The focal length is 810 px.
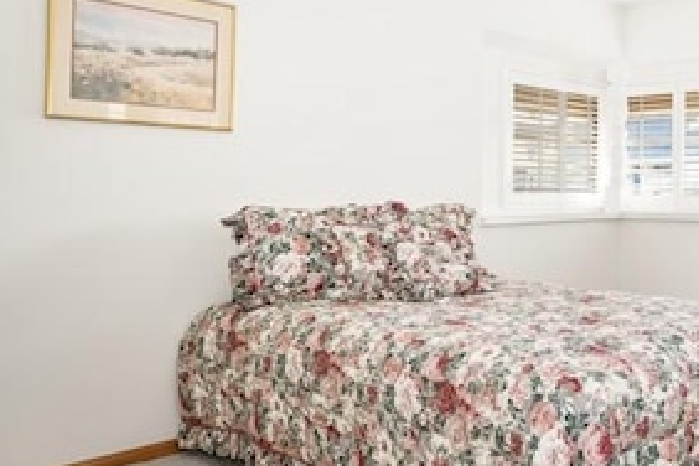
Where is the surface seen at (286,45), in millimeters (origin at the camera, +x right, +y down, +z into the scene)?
(-277, -878, 3840)

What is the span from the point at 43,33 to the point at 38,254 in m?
0.82

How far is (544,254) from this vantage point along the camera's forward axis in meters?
5.03

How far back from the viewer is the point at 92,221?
335 centimetres

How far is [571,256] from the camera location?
521 cm

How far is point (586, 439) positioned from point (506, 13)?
133 inches

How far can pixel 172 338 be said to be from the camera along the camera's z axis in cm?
360

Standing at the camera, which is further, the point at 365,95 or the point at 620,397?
the point at 365,95

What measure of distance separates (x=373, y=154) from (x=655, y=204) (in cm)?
240

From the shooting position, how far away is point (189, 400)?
3.53m

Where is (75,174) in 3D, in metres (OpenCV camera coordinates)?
(-1.02, -0.23, 3.30)

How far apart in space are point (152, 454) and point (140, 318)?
1.85ft

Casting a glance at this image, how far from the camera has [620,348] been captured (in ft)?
7.43

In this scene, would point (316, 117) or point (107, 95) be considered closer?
point (107, 95)

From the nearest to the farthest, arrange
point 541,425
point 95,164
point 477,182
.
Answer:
point 541,425, point 95,164, point 477,182

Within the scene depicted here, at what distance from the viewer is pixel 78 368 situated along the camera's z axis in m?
3.36

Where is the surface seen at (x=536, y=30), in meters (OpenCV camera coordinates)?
(1.18, -1.27, 4.89)

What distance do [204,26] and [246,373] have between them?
1.49 metres

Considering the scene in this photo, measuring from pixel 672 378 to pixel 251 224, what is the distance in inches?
72.1

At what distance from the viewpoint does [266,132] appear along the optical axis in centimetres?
380

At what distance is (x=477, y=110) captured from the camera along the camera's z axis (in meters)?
4.64

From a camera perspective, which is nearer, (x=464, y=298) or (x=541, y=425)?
(x=541, y=425)

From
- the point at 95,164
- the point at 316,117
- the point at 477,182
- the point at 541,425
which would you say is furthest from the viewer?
the point at 477,182
